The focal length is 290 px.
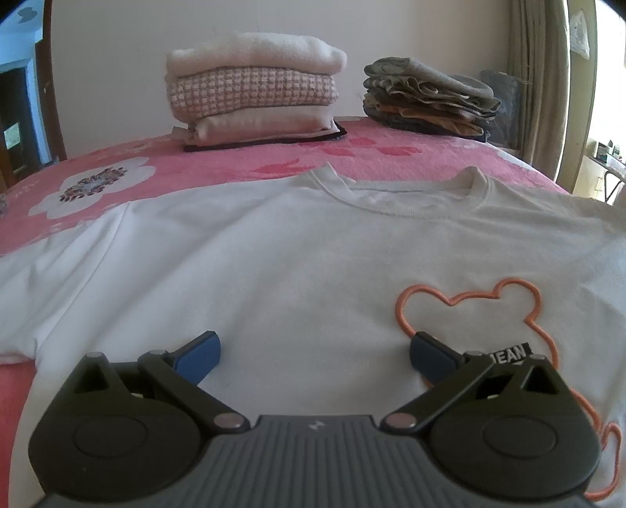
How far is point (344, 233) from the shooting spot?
0.22 metres

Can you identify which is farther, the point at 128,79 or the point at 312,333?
the point at 128,79

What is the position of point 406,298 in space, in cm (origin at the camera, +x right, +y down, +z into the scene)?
(5.4, 1.8, 16.6)

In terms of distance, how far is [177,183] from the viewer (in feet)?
1.06

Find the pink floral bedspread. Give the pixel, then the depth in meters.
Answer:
(98,184), 0.359 meters

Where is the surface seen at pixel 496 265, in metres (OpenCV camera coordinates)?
(0.136, -0.002, 0.189)

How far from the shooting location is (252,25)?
3.208 feet

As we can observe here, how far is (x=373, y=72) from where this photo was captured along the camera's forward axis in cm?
57.5

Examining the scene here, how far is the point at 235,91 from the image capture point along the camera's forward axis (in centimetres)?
39.2

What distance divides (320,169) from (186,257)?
174 mm

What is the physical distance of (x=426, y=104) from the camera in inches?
18.97

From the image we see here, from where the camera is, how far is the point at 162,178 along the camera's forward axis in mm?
342

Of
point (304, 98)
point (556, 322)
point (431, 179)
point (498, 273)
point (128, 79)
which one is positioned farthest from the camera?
point (128, 79)

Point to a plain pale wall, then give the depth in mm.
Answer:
(117, 59), 936 mm

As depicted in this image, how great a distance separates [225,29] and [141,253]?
1375 mm

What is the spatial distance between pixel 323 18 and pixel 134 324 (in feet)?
4.80

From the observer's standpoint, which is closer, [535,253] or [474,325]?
[474,325]

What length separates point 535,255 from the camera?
0.20 meters

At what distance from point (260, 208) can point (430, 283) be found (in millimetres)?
151
